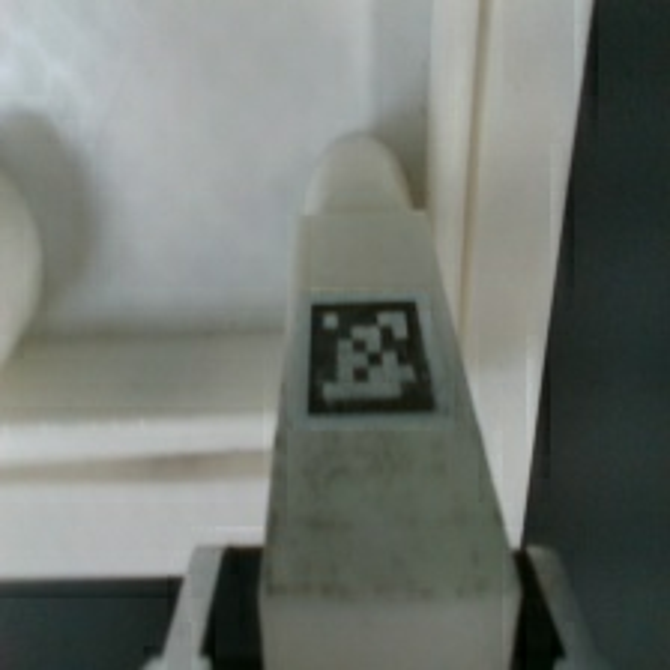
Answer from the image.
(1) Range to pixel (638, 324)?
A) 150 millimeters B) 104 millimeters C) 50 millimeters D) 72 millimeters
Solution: A) 150 millimeters
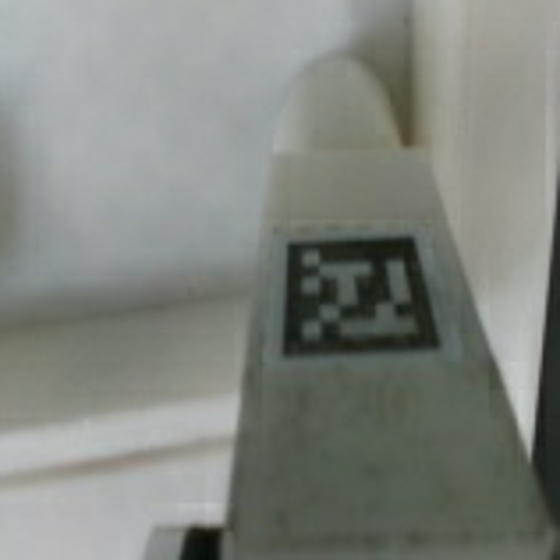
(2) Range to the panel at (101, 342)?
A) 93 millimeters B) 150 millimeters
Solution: B) 150 millimeters
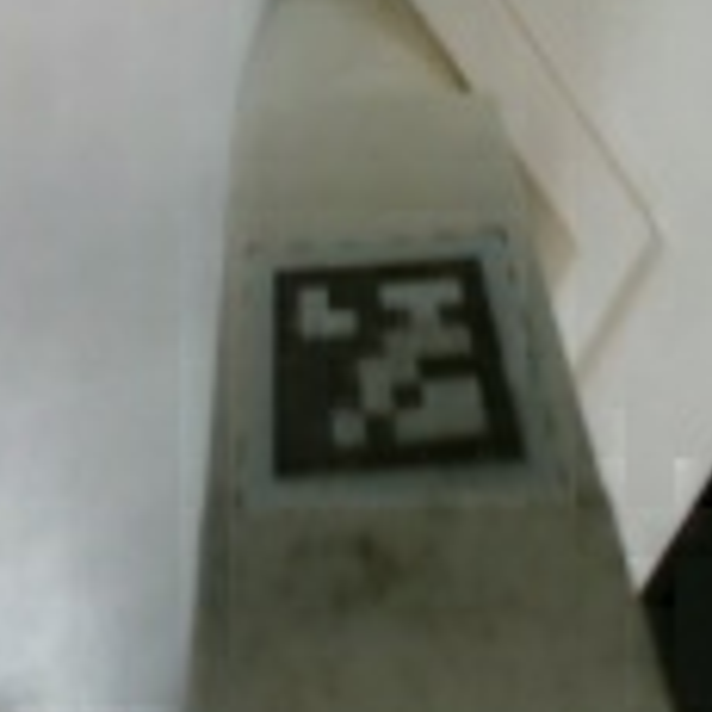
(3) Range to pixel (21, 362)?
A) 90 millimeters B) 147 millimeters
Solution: B) 147 millimeters
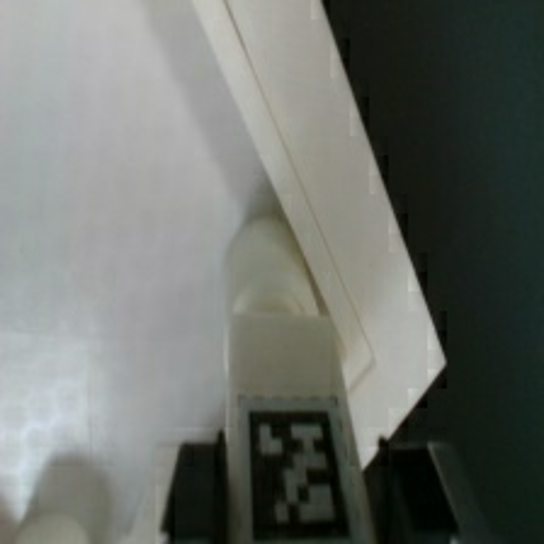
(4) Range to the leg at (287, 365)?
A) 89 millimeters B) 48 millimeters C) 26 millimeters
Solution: A) 89 millimeters
